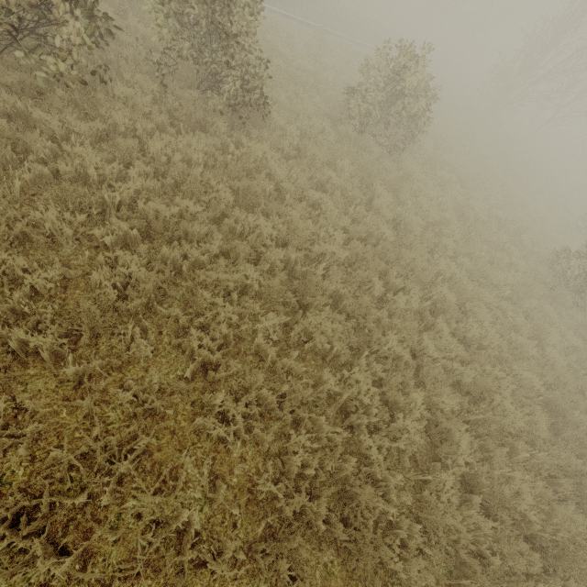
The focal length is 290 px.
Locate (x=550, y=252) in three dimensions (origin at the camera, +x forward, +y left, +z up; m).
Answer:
(11.38, -9.97, 1.58)

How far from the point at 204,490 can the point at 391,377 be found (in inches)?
131

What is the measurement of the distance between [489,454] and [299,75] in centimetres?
1229

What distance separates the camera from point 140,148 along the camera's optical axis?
582 centimetres

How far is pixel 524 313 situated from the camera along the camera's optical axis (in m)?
8.82

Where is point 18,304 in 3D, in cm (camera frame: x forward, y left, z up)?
(337, 315, -13)

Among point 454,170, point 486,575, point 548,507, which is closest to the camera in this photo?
point 486,575

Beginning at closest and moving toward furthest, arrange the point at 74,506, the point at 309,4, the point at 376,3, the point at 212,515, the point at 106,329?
the point at 74,506
the point at 212,515
the point at 106,329
the point at 309,4
the point at 376,3

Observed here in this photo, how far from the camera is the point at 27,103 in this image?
487 centimetres

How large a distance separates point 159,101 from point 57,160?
9.68 ft

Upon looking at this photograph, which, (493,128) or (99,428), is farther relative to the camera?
(493,128)

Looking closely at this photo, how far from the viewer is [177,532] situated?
3066mm

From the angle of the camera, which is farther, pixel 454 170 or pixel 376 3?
pixel 376 3

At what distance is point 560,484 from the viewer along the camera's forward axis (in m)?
5.47

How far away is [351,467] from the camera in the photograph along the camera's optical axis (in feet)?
12.6

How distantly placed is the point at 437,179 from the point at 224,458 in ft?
39.3

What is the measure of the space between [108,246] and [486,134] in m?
23.1

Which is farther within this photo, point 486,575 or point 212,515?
point 486,575

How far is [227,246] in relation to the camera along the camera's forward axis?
500cm

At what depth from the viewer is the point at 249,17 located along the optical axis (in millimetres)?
5992
